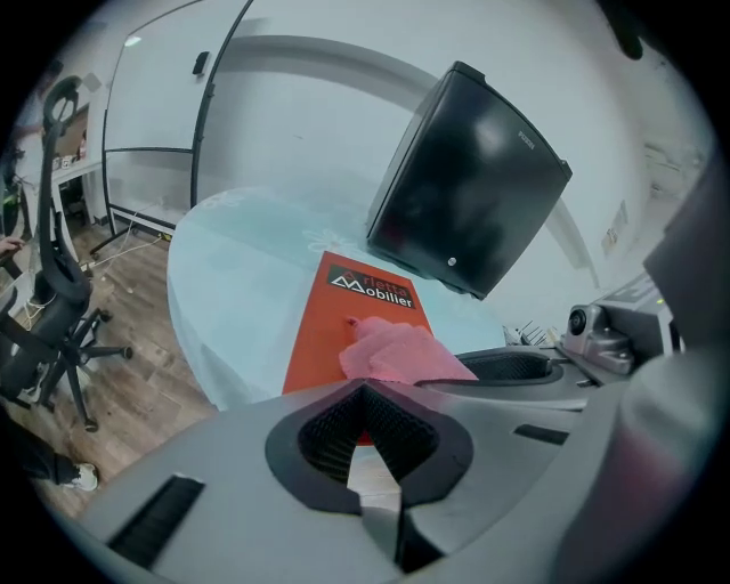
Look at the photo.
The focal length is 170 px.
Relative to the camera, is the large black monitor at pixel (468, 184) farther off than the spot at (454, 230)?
No

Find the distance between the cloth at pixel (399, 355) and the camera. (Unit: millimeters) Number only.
105

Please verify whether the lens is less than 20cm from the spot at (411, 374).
Yes

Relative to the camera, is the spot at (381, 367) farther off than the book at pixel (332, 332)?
No

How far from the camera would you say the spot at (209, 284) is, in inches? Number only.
6.8

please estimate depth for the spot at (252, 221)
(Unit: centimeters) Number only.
32.0

